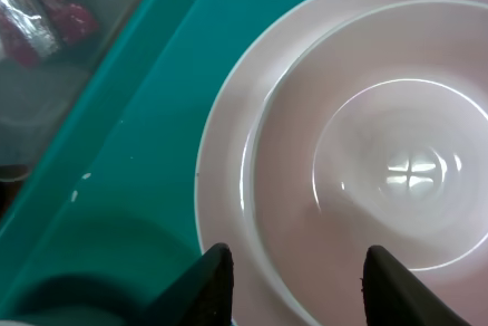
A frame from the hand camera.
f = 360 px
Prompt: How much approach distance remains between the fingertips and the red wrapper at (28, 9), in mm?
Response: 104 millimeters or so.

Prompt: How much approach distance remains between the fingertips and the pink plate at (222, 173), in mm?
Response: 71 millimeters or so.

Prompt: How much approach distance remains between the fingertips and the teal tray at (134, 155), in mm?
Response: 92 millimeters or so.

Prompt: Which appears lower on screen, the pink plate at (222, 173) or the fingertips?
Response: The fingertips are lower in the picture.

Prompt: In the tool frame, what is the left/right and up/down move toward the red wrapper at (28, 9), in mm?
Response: You'd move 127 millimeters to the left and 53 millimeters up.

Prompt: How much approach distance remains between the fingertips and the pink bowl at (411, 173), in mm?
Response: 71 millimeters or so.

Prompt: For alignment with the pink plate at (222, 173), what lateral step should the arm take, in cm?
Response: Around 3 centimeters to the left.

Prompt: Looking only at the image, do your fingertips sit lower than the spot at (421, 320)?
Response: No.

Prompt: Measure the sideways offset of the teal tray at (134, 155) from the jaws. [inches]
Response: Probably 3 inches to the left.

